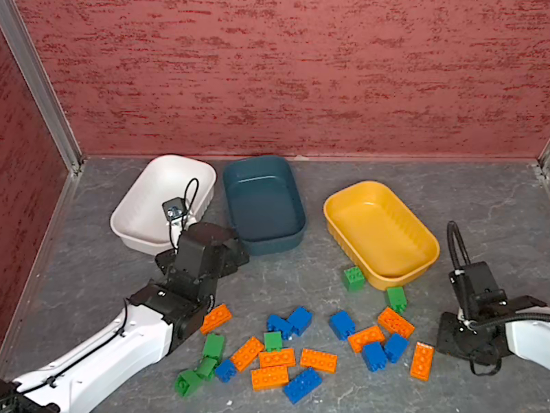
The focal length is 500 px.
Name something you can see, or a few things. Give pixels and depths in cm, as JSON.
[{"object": "green lego", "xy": [397, 295], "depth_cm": 96.9}, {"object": "blue lego right of centre", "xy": [342, 322], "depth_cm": 97.1}, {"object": "blue lego", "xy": [299, 319], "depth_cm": 94.5}, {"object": "green lego near yellow bin", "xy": [355, 280], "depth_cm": 98.5}, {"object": "orange lego", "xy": [388, 318], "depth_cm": 95.5}, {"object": "small blue lego", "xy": [226, 371], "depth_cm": 88.1}]
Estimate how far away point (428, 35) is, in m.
0.996
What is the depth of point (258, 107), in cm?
114.6
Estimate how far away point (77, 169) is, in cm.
125.7
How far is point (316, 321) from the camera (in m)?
0.965
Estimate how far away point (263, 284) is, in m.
1.018
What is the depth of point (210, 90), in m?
1.107
